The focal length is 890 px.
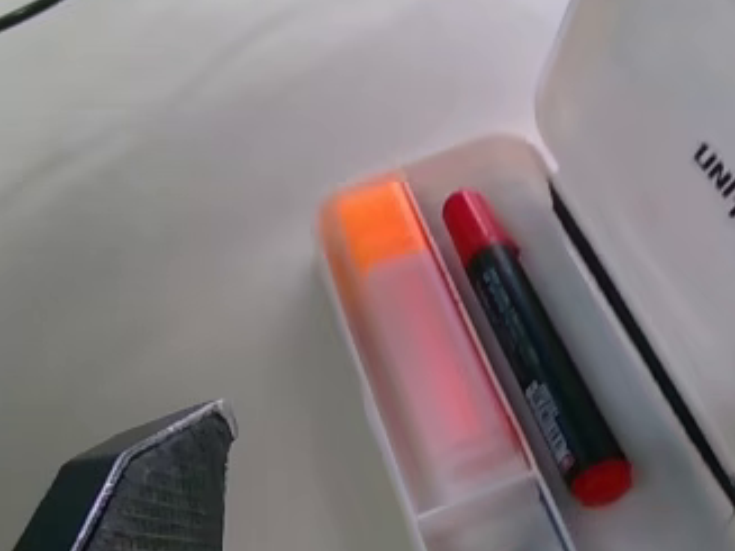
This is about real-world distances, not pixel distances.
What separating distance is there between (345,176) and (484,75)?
0.075 meters

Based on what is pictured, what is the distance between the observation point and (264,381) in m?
0.291

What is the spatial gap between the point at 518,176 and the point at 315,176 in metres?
0.078

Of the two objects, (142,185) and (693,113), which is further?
(142,185)

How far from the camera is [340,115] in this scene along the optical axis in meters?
0.368

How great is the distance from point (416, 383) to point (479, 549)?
0.055 meters

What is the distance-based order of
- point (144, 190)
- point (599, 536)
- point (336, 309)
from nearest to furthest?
1. point (599, 536)
2. point (336, 309)
3. point (144, 190)

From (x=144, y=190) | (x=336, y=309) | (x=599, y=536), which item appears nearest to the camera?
(x=599, y=536)

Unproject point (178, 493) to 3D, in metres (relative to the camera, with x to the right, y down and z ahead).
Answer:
(-0.019, 0.022, 0.088)

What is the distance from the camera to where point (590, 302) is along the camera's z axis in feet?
0.930

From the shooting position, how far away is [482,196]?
313 millimetres

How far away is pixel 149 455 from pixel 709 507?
0.192 metres

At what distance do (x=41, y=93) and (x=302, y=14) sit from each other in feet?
0.399

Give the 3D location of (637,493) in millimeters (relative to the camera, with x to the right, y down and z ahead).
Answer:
(75, 61, 238)

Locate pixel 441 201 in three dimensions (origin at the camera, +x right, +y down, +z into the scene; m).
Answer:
(0.027, -0.026, 0.323)

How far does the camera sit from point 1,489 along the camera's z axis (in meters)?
0.287

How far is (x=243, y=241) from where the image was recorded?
0.334 m

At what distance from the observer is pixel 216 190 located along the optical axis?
0.354m

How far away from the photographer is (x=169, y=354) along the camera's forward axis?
0.307 metres

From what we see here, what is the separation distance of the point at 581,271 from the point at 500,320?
0.126 ft

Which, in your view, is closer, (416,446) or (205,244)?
(416,446)

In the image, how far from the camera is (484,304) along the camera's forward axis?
0.282m
